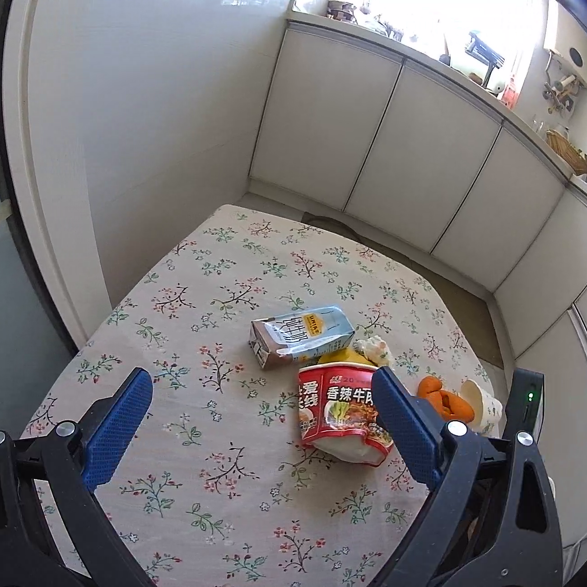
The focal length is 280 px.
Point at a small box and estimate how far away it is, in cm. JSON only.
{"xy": [297, 337], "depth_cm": 31.7}
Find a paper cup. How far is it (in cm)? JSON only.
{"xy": [487, 408], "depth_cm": 27.7}
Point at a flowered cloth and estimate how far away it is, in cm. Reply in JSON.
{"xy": [216, 494], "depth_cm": 20.6}
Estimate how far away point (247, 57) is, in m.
0.543
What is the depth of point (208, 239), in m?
0.437
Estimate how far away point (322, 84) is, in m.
0.709
